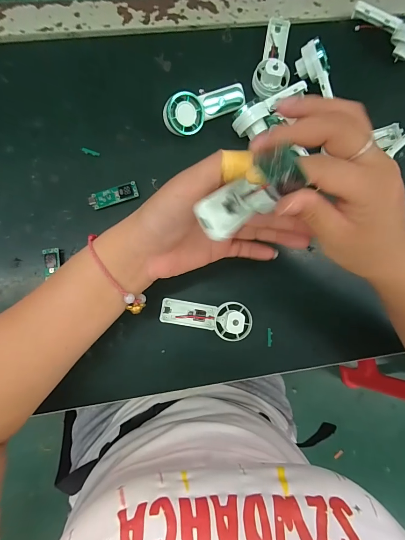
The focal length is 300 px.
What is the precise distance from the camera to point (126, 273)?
0.693ft

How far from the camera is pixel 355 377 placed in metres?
1.021

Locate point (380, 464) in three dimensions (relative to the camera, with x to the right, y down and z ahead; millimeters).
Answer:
(625, 681, 1036)

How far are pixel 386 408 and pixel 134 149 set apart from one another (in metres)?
1.207

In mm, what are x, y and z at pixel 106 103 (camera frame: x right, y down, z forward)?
(-107, -185, 336)

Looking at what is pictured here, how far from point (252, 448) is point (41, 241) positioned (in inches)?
11.88

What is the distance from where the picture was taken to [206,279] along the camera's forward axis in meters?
0.326

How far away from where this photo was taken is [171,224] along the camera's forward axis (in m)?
0.193

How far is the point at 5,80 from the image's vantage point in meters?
0.329

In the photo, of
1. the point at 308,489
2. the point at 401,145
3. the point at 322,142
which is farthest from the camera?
the point at 401,145

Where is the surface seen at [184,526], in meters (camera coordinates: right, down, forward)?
(-0.010, 0.142, 0.166)

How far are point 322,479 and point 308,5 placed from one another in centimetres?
48.6

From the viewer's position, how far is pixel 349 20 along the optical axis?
1.162 feet

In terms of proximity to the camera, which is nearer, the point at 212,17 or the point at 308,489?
the point at 308,489

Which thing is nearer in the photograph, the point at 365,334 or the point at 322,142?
the point at 322,142

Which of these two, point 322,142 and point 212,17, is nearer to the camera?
point 322,142

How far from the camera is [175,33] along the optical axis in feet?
1.129

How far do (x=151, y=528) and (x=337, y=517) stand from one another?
0.109 meters

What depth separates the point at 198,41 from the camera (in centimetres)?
34.4

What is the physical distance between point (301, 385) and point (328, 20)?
3.355ft

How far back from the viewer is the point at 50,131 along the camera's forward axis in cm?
32.9

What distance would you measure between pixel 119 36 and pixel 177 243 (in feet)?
0.932

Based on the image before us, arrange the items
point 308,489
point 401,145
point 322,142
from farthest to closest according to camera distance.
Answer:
point 401,145 → point 308,489 → point 322,142
